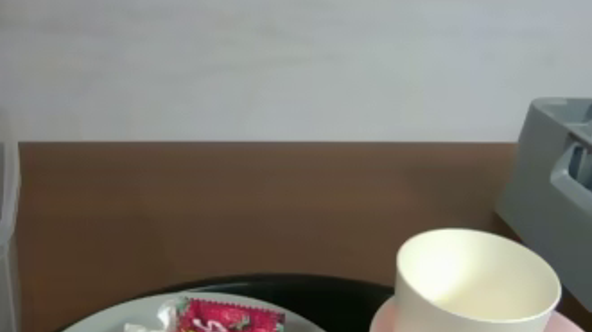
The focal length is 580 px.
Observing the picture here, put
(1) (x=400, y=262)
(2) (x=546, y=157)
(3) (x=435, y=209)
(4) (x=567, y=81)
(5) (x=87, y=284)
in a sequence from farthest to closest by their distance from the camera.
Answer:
(4) (x=567, y=81)
(3) (x=435, y=209)
(2) (x=546, y=157)
(5) (x=87, y=284)
(1) (x=400, y=262)

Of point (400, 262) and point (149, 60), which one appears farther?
point (149, 60)

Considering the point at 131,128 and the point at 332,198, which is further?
the point at 131,128

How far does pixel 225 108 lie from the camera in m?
0.616

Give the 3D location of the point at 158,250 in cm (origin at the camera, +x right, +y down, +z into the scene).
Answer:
(-10.3, 6.3, 43.0)

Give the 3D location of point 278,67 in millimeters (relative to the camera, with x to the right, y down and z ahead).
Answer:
(-18, -99, 607)

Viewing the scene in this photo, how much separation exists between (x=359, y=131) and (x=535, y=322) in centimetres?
41.6

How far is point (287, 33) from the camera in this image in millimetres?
595

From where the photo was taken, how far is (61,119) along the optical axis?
59.2 cm

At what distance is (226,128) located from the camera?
624 millimetres

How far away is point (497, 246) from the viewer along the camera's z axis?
0.304 metres

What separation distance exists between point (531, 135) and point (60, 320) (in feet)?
1.262

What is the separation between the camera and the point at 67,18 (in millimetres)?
555

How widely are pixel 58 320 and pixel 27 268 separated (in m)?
0.065

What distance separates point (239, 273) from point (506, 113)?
40.3 cm

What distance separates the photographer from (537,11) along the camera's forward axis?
2.064 ft

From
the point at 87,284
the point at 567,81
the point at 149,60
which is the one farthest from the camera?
the point at 567,81

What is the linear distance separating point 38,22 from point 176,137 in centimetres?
17.0

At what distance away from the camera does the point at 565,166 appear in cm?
44.8

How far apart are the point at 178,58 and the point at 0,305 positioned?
0.355 metres

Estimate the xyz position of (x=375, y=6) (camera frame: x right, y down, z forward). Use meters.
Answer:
(0.079, -0.157, 0.598)

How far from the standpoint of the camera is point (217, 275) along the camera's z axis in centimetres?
40.7
